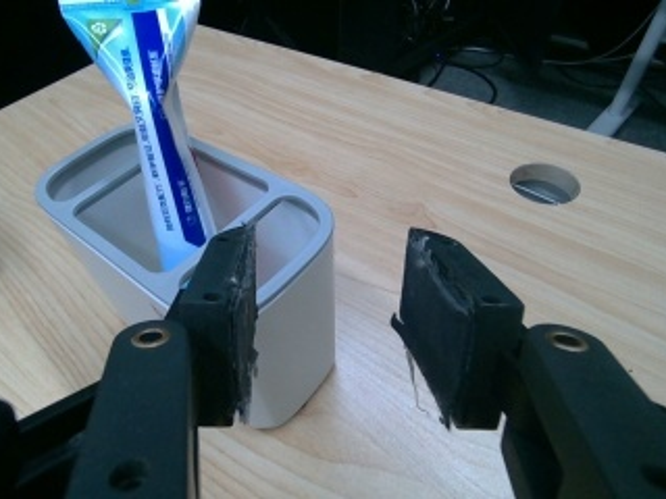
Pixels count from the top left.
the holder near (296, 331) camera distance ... 19.4 cm
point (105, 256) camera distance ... 17.9 cm
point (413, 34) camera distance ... 164.4 cm
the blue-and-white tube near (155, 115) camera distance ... 18.1 cm
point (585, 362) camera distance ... 6.6 cm
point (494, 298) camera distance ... 7.6 cm
